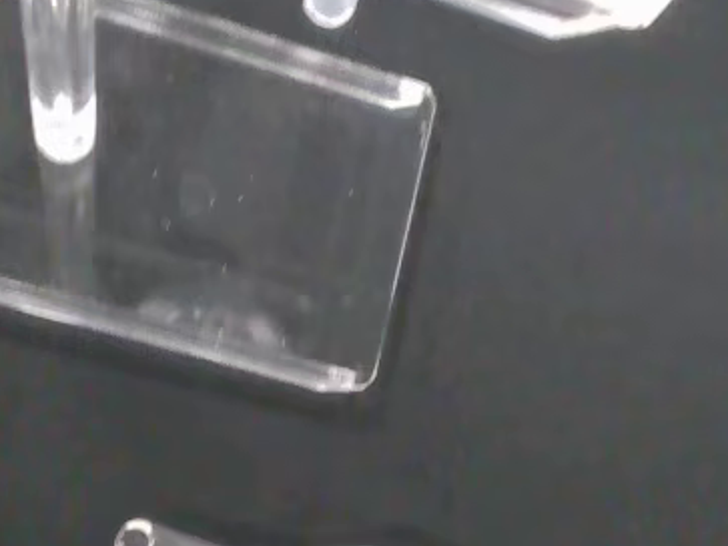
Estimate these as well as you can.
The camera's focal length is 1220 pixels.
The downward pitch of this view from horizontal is 68°.
